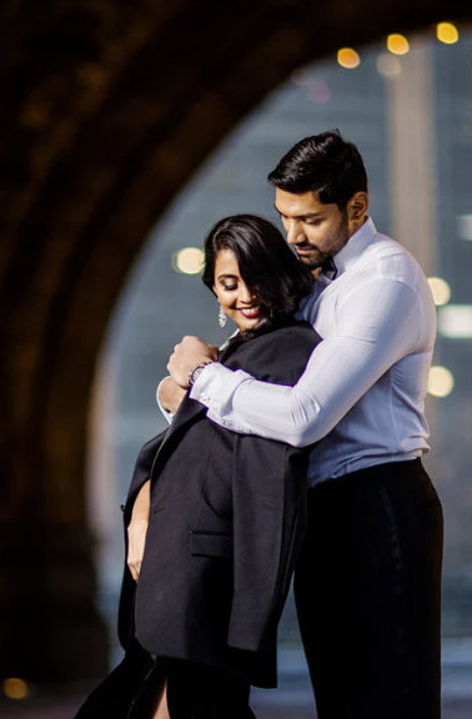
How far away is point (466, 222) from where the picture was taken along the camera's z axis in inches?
1977

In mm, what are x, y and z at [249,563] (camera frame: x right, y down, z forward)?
(26, 398, 3839)

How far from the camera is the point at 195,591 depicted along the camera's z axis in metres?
3.88

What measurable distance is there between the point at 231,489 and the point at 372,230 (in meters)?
0.65

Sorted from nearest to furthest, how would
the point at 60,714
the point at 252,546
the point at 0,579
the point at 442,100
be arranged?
the point at 252,546 < the point at 60,714 < the point at 0,579 < the point at 442,100

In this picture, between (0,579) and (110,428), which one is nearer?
(0,579)

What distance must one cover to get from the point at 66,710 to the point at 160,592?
43.0 ft

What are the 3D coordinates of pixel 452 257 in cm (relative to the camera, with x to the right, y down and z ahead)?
(541, -254, 4973)

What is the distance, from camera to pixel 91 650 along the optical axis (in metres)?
20.9

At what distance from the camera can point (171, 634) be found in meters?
3.83

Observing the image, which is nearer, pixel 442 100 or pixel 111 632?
pixel 111 632

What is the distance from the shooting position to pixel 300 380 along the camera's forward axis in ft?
13.0

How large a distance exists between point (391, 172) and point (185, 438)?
46.3 meters

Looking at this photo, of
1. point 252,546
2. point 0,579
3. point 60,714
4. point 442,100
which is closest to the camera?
point 252,546

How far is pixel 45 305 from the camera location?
69.9 feet

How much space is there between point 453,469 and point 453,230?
6260mm

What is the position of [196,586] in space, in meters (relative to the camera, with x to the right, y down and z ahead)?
(-0.08, 0.45, 3.88)

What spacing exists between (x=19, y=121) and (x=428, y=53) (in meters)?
32.1

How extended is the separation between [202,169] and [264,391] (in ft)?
61.2

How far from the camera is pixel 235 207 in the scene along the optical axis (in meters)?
52.0

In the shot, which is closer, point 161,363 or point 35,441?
point 35,441

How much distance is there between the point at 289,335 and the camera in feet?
13.4

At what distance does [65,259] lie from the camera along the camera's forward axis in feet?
70.3
